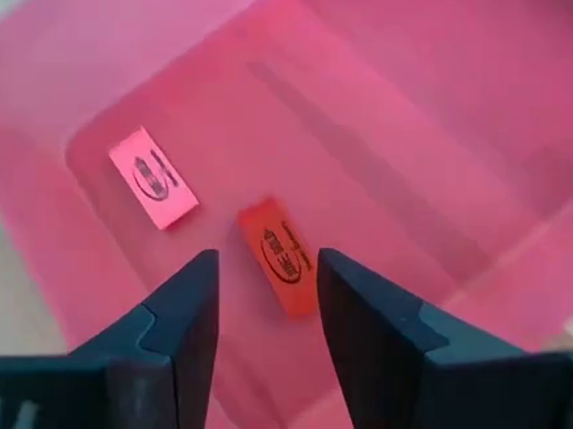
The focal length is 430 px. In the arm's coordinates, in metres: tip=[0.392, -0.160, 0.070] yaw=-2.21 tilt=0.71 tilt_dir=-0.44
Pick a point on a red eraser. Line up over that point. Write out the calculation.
Red eraser: pixel (279, 257)
Where the gripper would land: (287, 295)
Error right in the picture ≈ -0.002 m
Error up in the picture ≈ 0.015 m
Picture right, in the arm's axes = (cos(yaw), sin(yaw)) = (cos(-2.21), sin(-2.21)) = (-0.597, -0.803)
Picture up, in the arm's axes = (-sin(yaw), cos(yaw)) = (0.803, -0.597)
Move = error right * picture right + error up * picture up = -0.002 * (-0.597, -0.803) + 0.015 * (0.803, -0.597) = (0.013, -0.007) m
Target = tip + move = (0.392, -0.160) + (0.013, -0.007) = (0.405, -0.167) m
Length of the move = sqrt(0.013^2 + (-0.007)^2) = 0.015 m
Lined up already (within 0.02 m)? 0.015 < 0.02, so yes
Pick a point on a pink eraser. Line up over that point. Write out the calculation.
Pink eraser: pixel (154, 179)
Where the gripper would land: (287, 295)
Error right in the picture ≈ -0.057 m
Error up in the picture ≈ 0.051 m
Picture right, in the arm's axes = (cos(yaw), sin(yaw)) = (cos(-2.21), sin(-2.21)) = (-0.597, -0.803)
Picture up, in the arm's axes = (-sin(yaw), cos(yaw)) = (0.803, -0.597)
Move = error right * picture right + error up * picture up = -0.057 * (-0.597, -0.803) + 0.051 * (0.803, -0.597) = (0.075, 0.015) m
Target = tip + move = (0.392, -0.160) + (0.075, 0.015) = (0.467, -0.145) m
Length of the move = sqrt(0.075^2 + 0.015^2) = 0.076 m
Lined up already (within 0.02 m)? 0.076 >= 0.02, so no
